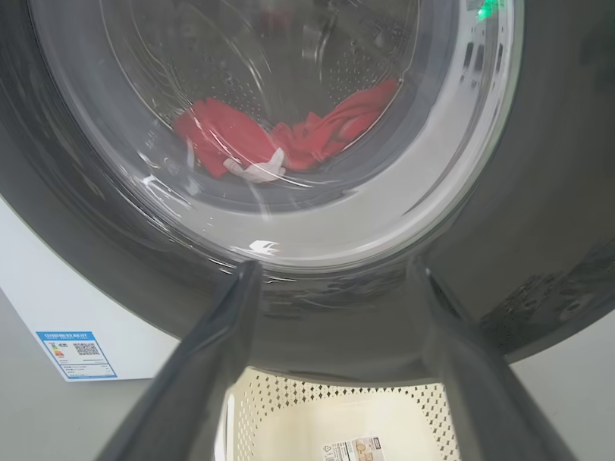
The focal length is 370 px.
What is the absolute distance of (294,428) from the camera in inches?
20.39

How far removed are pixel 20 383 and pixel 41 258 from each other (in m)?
0.306

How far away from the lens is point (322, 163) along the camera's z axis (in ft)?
1.297

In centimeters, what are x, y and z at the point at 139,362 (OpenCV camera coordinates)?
(-23.5, 18.5, 53.5)

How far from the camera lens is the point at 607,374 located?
584mm

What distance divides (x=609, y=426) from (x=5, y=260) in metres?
0.826

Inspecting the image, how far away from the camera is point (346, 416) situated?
1.736 feet

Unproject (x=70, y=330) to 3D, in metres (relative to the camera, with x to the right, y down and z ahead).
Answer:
(-0.299, 0.126, 0.481)

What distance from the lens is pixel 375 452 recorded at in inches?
19.39

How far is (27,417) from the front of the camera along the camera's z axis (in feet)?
1.760

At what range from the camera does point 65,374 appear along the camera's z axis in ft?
1.800

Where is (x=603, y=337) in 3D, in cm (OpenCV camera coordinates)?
(54.9, 20.2, 64.1)

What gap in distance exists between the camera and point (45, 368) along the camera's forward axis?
1.943ft

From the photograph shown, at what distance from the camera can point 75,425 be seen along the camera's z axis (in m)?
0.529
